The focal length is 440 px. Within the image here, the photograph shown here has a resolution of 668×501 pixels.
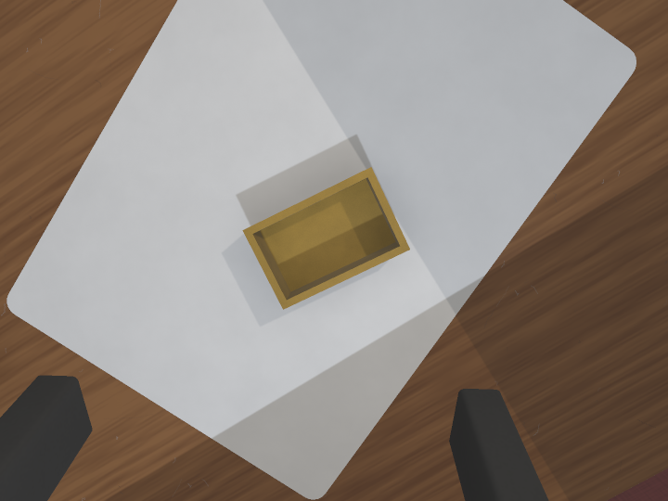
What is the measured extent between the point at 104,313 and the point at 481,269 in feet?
1.156

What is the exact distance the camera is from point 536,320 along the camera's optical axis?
0.404 metres

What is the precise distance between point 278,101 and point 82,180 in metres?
0.192

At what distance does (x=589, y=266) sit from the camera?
39.7 cm

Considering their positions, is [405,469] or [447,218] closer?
[447,218]

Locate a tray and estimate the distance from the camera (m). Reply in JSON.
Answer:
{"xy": [327, 238], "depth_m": 0.395}

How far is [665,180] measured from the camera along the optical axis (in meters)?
0.385

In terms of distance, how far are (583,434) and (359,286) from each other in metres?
0.257

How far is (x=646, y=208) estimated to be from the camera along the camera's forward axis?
389 mm

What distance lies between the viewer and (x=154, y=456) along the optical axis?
16.97 inches

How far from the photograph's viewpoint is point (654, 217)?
15.34 inches

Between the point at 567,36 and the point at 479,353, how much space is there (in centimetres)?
28.7

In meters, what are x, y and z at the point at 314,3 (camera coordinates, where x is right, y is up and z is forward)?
(-0.016, 0.210, 0.373)

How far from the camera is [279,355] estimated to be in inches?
16.28

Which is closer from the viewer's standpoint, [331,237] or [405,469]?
[331,237]

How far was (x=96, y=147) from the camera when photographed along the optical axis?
0.393 m

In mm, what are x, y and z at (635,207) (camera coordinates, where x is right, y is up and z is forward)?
(268, 38, 389)

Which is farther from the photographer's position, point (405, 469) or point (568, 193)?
point (405, 469)
